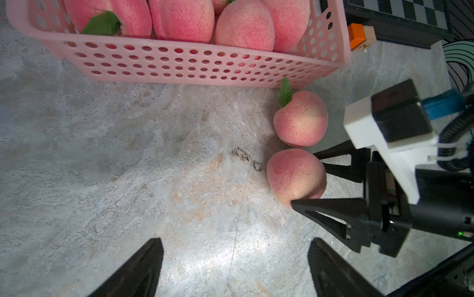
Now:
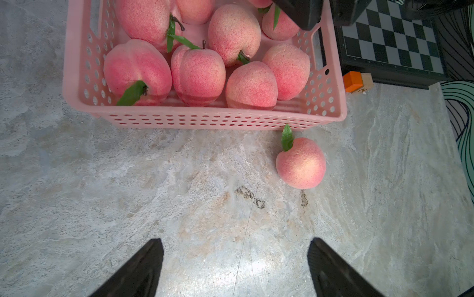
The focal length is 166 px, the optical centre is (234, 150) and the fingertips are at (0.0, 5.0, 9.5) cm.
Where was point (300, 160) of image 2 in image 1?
[300, 112]
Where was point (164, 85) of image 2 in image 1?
[141, 22]
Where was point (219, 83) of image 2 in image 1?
[207, 23]
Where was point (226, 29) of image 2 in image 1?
out of view
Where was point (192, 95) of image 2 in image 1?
[176, 38]
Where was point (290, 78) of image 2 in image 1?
[288, 20]
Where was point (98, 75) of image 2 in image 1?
[58, 7]
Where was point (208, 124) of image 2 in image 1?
[197, 75]
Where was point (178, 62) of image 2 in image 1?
out of view
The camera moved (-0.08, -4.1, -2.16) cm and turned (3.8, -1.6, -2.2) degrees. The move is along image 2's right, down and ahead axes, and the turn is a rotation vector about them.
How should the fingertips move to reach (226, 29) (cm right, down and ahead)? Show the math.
Same point in image 1: out of view, so can't triangulate
Estimated depth ≈ 23.3 cm
Right of the camera ≈ -1.0 cm
Down from the camera ≈ -15.9 cm
From the fingertips = (right, down, depth) - fingertips = (-1.0, -15.9, 23.3) - (0.0, 5.0, 9.5) = (-1.0, -20.9, 13.8) cm
Is that point where the fingertips would close? no
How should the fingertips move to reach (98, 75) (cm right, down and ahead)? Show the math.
Same point in image 1: (58, 7)
Lens distortion: small
With the camera's turn undone = (58, 7) rotated by (-3.8, 1.6, 2.2) degrees = (81, 23)
Parallax in y = 23 - 75 = -52 px
Pixels from centre = 23 - 150 = -127 px
Depth = (focal length * move down - pixels from centre * move ahead) / parallax = (166 * (-4.1) - (-127) * (-2.16)) / (-52) = (-680.6 - 274.32) / (-52) = -954.92 / (-52) = 18.4 cm
Right of the camera ≈ -15.0 cm
Down from the camera ≈ -7.8 cm
From the fingertips = (right, down, depth) - fingertips = (-15.0, -7.8, 18.4) - (0.0, 5.0, 9.5) = (-15.0, -12.8, 8.9) cm
Is that point where the fingertips would close? no
